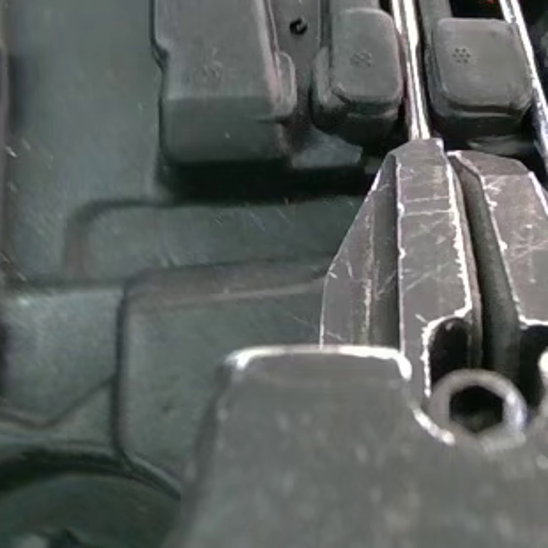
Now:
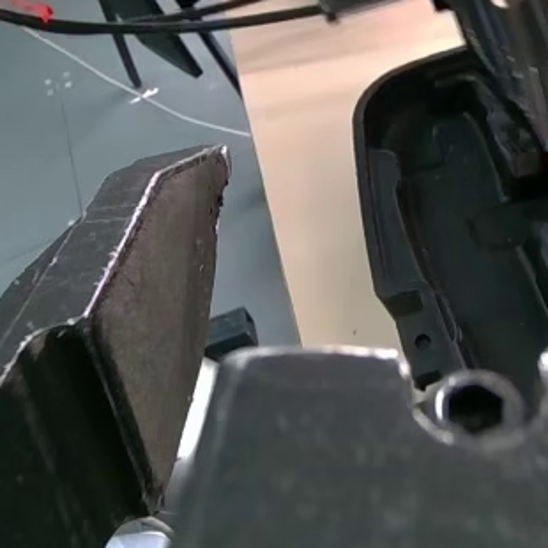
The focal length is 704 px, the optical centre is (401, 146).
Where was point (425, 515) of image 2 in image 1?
on the gripper
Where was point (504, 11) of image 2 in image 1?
out of view
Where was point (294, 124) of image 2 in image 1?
out of view
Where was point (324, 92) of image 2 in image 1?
out of view
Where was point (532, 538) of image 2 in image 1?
on the gripper
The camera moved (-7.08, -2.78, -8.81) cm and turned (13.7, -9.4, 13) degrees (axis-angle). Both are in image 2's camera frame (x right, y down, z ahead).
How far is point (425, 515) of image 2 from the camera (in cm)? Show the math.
Match in image 1: it moves with the camera, so can't triangulate
Estimated depth ~ 4.4 cm
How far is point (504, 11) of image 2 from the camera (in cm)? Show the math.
Match in image 1: out of view, so can't triangulate
Estimated depth ~ 23.2 cm
